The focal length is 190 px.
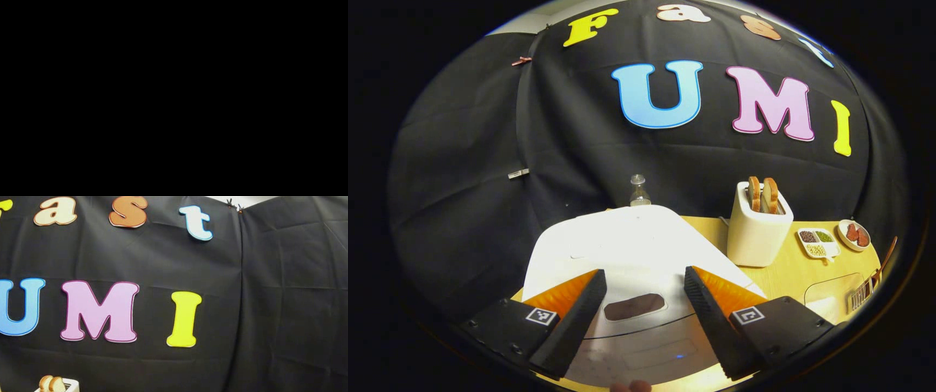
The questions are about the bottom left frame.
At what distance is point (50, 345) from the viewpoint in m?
0.689

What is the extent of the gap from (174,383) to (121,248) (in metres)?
0.802

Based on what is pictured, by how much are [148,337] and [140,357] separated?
0.387 ft

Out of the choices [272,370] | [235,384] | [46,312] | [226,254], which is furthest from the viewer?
[226,254]

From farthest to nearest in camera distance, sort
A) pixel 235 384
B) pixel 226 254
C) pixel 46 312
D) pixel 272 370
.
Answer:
pixel 226 254 → pixel 235 384 → pixel 272 370 → pixel 46 312

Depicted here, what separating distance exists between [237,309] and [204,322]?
23.4 cm

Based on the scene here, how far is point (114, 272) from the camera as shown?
838 mm

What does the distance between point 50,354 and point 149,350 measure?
46.9 cm

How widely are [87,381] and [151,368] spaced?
31.5 centimetres

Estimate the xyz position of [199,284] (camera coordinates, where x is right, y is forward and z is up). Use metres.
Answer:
(0.135, 0.980, 0.059)

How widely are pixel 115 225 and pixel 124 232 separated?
2.72 inches

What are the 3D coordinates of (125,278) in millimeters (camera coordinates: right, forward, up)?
(-217, 853, 82)

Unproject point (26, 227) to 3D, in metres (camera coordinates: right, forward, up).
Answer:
(-0.709, 0.708, 0.448)

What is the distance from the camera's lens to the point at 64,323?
28.62 inches

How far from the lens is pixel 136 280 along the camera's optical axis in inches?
34.22

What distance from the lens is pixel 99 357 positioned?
756 millimetres

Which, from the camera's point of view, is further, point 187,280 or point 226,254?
point 226,254

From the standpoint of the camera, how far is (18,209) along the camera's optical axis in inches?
27.05

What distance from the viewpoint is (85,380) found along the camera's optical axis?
28.07 inches

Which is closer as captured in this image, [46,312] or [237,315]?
[46,312]

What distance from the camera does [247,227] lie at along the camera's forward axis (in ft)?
3.715

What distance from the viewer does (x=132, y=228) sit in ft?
2.954
